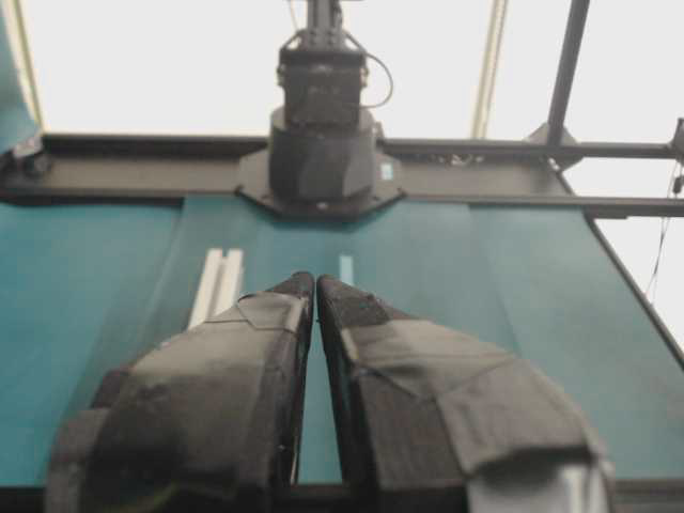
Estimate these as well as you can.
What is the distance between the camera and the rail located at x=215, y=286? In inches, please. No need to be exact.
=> approx. 25 inches
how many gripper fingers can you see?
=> there are two gripper fingers.
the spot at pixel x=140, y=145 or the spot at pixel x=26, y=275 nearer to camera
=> the spot at pixel x=26, y=275
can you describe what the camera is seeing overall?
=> a dark two-fingered gripper wrapped in tape reaches out over a teal surface. at the far side there's a black robot base mounted on a dark metal frame, with a cable looping off it. the background is very bright and washed out.
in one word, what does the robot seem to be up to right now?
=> unclear
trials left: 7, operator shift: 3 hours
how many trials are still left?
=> there are 7 trials left.
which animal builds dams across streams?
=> beavers build dams across streams.
